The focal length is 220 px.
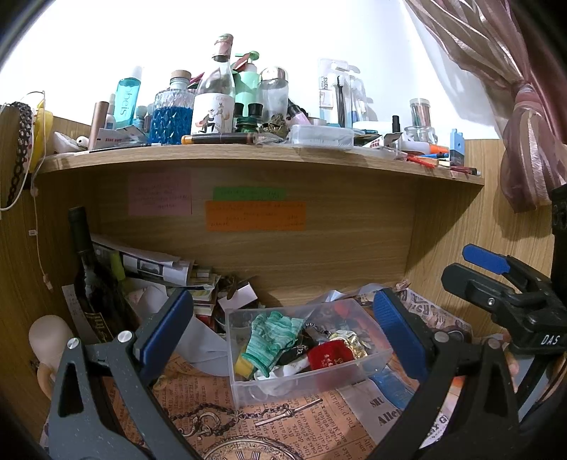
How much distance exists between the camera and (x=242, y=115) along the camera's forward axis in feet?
0.932

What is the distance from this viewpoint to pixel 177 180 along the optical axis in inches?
15.23

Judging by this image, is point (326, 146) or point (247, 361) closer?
point (326, 146)

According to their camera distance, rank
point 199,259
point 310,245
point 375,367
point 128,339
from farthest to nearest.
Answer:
point 310,245 → point 199,259 → point 375,367 → point 128,339

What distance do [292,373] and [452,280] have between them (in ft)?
0.807

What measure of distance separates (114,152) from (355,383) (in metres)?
0.459

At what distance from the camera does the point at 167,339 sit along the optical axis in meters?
0.071

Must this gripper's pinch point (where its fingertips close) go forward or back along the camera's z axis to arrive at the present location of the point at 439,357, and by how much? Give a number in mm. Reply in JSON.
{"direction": "back", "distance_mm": 81}

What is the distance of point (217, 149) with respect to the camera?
0.639 feet

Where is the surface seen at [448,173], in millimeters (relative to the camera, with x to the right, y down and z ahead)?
(256, -86, 259)

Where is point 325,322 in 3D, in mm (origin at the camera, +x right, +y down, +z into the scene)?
(92, 207, 442)

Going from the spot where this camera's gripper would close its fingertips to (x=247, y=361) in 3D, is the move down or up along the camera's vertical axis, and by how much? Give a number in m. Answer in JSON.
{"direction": "down", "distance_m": 0.155}

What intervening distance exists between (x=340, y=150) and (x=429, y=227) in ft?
1.329

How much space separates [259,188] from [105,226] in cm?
36.1

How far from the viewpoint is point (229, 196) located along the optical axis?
0.418m

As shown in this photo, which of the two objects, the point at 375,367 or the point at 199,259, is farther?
the point at 199,259

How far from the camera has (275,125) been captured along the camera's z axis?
246 mm

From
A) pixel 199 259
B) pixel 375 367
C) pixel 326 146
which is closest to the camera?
pixel 326 146

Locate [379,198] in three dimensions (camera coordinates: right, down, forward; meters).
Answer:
(0.232, -0.073, 0.486)

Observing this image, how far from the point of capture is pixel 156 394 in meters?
0.216

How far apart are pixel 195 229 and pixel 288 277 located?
9.06 inches

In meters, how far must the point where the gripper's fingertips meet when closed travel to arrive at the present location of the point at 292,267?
0.357

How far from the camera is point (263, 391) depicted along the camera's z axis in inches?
8.68

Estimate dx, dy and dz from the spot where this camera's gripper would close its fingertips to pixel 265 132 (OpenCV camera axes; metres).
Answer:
(-0.021, -0.145, 0.101)

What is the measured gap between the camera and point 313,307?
15.87 inches

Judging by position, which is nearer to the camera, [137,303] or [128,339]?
[128,339]

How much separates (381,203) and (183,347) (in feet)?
1.693
